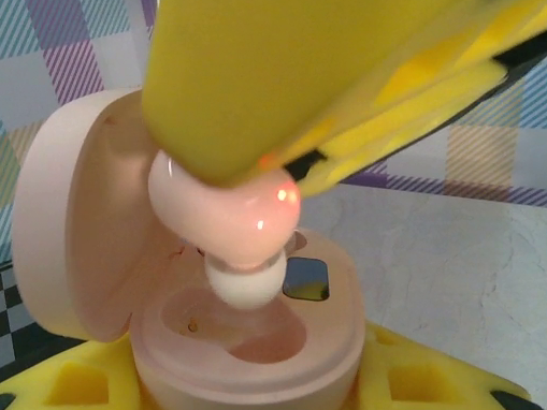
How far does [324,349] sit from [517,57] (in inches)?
2.48

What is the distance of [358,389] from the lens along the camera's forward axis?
0.064 metres

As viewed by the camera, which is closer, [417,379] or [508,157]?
[417,379]

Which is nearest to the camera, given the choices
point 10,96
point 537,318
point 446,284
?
point 537,318

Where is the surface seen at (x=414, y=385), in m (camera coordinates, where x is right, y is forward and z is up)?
(0.023, 0.071, -0.029)

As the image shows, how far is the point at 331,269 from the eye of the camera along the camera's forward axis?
8.5 cm

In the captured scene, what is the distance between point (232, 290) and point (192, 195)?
0.062 feet

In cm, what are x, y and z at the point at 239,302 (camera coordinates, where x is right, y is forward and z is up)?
(-0.5, 6.6, -1.5)

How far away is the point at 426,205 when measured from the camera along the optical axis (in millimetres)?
582

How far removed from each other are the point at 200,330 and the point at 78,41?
657mm

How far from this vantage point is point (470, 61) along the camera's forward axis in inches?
2.07

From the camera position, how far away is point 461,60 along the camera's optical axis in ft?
0.165

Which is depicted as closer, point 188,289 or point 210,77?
point 210,77

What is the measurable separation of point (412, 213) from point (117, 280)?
0.543 m

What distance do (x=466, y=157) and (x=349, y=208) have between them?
0.664 ft

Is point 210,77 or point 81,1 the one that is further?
point 81,1

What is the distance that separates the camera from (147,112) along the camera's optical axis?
0.159 ft

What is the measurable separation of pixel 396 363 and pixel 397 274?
1.338ft

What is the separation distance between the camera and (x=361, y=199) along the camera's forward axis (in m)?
0.615

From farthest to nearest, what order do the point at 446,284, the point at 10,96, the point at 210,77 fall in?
the point at 10,96
the point at 446,284
the point at 210,77

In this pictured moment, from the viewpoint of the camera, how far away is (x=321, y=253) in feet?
0.298

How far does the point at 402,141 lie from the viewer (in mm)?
82

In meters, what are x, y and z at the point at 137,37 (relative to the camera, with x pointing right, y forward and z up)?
(-0.236, 0.703, 0.291)
